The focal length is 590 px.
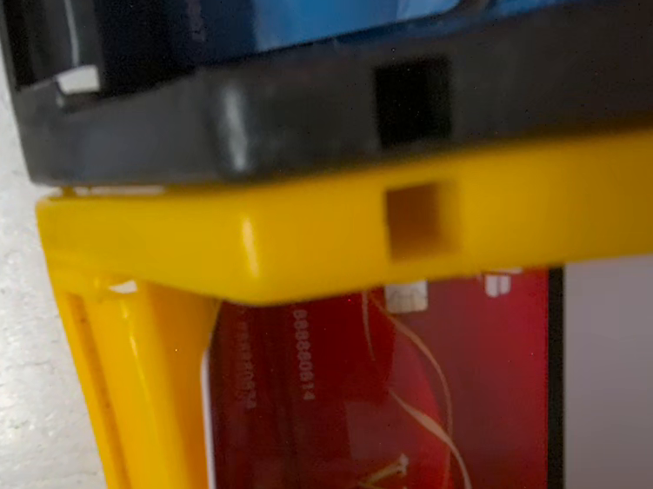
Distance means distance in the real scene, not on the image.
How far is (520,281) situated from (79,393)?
0.344 ft

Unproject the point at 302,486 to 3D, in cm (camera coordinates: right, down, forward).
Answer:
(-0.6, 5.3, 13.4)

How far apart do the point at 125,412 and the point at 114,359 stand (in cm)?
1.1

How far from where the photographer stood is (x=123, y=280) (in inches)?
3.30

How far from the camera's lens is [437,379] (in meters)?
0.130

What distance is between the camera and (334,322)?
0.412 feet

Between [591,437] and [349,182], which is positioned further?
[591,437]

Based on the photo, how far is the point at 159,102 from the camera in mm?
59

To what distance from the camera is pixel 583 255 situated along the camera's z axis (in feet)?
0.188

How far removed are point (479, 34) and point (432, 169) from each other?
1.1 cm

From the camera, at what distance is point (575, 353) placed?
0.130 metres

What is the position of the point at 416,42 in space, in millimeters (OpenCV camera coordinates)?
(7, -16, 53)

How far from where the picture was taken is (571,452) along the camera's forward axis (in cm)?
13.5

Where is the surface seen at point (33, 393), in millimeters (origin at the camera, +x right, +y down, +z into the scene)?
(-75, 36, 136)

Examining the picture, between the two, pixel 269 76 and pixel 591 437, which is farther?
pixel 591 437

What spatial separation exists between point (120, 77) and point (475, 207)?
0.057 metres

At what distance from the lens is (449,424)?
132mm

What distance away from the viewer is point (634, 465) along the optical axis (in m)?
0.133

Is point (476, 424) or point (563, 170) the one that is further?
point (476, 424)

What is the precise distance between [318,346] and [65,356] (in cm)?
6.3

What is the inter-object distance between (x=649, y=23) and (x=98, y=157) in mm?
58
